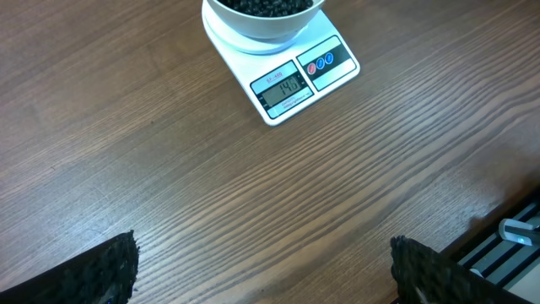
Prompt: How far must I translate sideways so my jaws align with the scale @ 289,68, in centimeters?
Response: Roughly 2.4 cm to the right for the scale @ 289,68.

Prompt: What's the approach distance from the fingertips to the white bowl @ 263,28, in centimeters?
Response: 25.2 cm in the pointing direction.

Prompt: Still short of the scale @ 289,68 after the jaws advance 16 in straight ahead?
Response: no

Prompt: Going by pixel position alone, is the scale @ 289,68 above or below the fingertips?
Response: The scale @ 289,68 appears above the fingertips in the image.

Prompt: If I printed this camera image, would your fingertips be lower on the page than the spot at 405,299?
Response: No.

